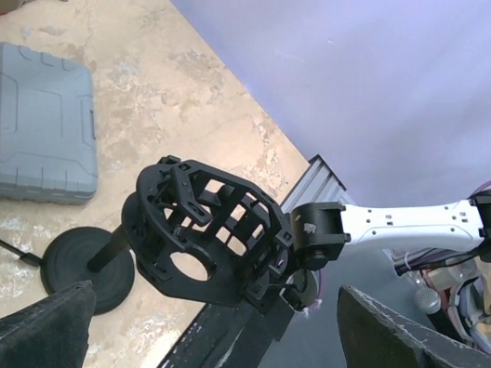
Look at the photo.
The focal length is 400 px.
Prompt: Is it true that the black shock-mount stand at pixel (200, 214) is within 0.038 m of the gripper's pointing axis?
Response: Yes.

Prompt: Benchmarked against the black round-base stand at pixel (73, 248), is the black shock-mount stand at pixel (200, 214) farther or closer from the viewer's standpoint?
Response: closer

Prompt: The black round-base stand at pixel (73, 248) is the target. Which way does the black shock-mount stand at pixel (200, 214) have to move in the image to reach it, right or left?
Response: left

